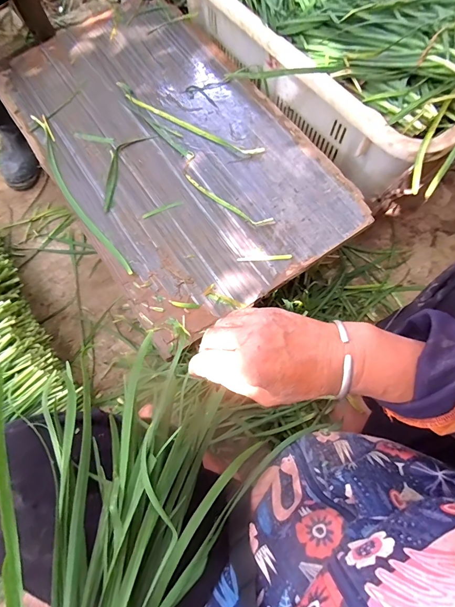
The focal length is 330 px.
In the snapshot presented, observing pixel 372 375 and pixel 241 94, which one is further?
pixel 241 94

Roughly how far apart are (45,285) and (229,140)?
1.898 feet

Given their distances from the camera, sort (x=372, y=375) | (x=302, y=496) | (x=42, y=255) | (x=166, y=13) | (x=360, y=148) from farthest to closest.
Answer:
(x=42, y=255) > (x=166, y=13) > (x=360, y=148) > (x=302, y=496) > (x=372, y=375)

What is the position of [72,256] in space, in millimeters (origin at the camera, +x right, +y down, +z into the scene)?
(-401, -123, 843)

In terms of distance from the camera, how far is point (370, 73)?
49.8 cm

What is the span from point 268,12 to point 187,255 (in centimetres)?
46.8

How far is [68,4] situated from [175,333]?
1541 millimetres

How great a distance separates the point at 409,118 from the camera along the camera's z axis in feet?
1.598

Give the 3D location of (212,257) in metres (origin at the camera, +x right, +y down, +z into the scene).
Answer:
(-0.023, -0.073, 0.521)

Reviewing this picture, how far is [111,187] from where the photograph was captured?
565 millimetres

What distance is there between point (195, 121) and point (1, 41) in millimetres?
964

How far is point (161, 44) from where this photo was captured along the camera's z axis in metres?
0.672

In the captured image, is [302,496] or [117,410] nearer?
[302,496]

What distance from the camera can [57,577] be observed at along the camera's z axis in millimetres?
265

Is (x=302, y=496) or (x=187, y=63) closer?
(x=302, y=496)

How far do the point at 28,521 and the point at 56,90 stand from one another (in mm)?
726

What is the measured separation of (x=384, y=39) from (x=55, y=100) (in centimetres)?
58.7

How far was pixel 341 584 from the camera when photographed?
0.201m

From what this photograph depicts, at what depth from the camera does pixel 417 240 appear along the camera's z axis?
0.833m

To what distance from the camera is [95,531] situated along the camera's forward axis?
0.293 m

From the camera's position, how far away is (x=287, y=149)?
581 millimetres

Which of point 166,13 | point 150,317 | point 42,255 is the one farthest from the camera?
point 42,255

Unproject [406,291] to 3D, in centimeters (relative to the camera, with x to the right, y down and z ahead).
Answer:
(42.0, -2.9, 79.0)
